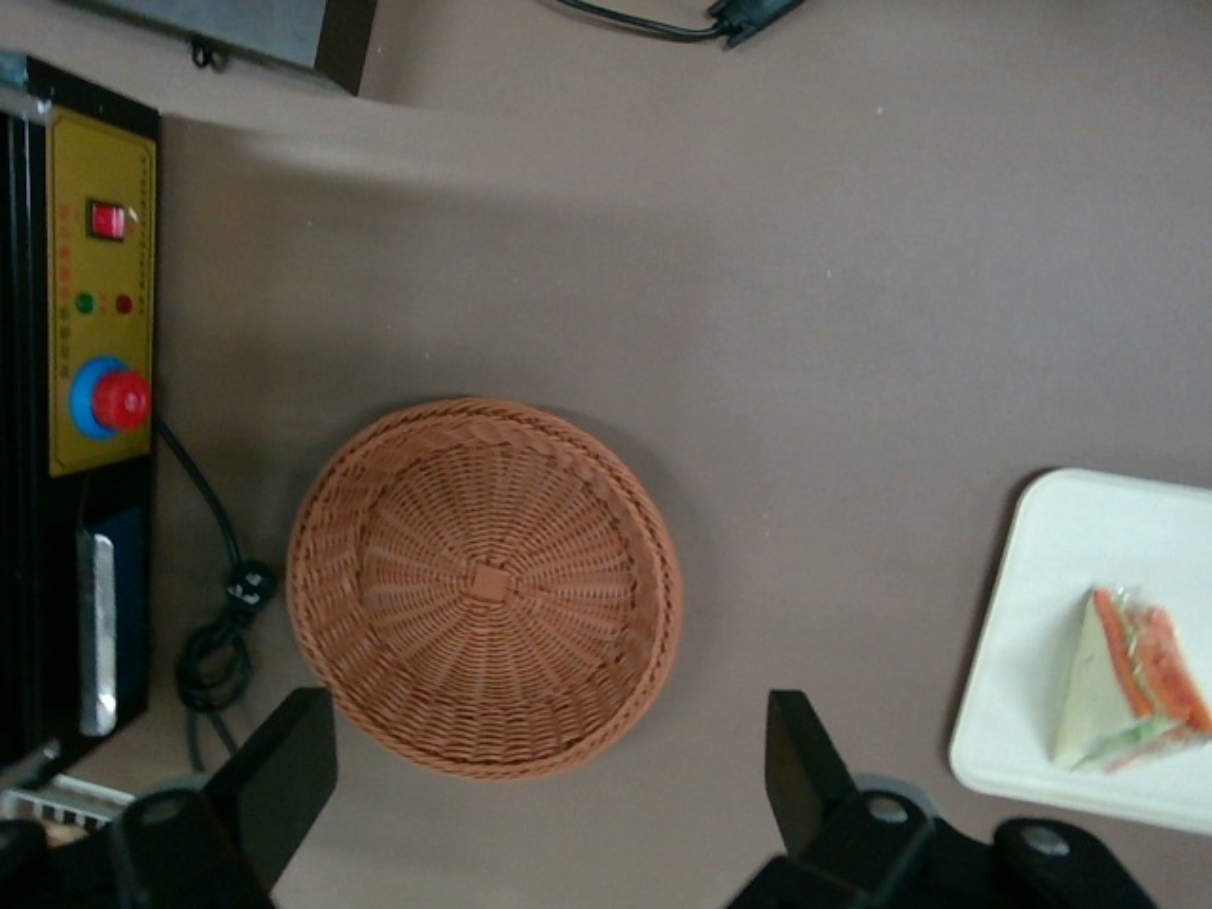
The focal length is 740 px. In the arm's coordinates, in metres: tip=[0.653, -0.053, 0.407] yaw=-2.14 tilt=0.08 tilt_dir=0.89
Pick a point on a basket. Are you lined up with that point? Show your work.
Basket: at (483, 582)
Where the gripper would land: (636, 450)
Error right in the image ≈ -0.118 m
Error up in the image ≈ -0.102 m
Image right, in the arm's axes = (cos(yaw), sin(yaw)) = (cos(-2.14), sin(-2.14)) = (-0.539, -0.842)
Image up, in the arm's axes = (-sin(yaw), cos(yaw)) = (0.842, -0.539)
Move = error right × image right + error up × image up = -0.118 × (-0.539, -0.842) + (-0.102) × (0.842, -0.539) = (-0.022, 0.154) m
Goal = tip + move = (0.653, -0.053) + (-0.022, 0.154) = (0.631, 0.101) m
Length of the move = √((-0.022)² + 0.154²) = 0.156 m
Lined up (within 0.02 m)? 0.156 ≥ 0.02, so no
